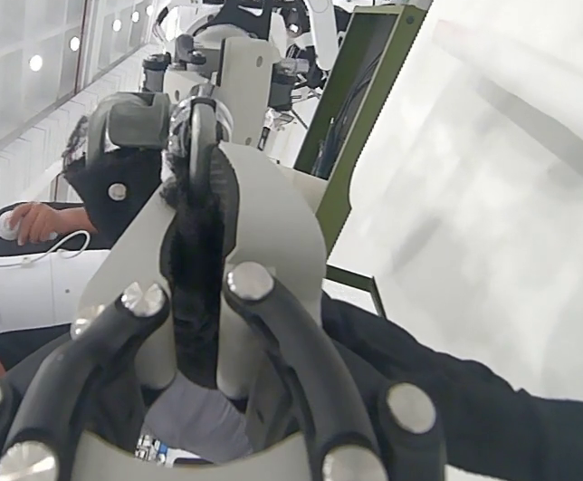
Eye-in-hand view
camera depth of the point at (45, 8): 423.1cm
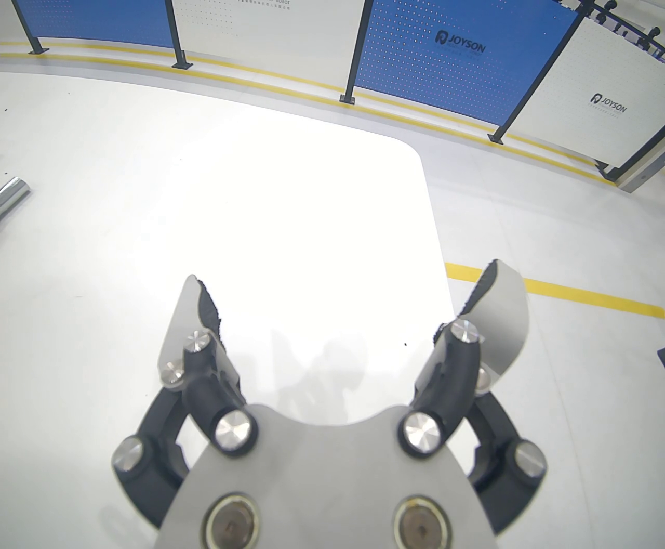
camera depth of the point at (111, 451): 14.1cm
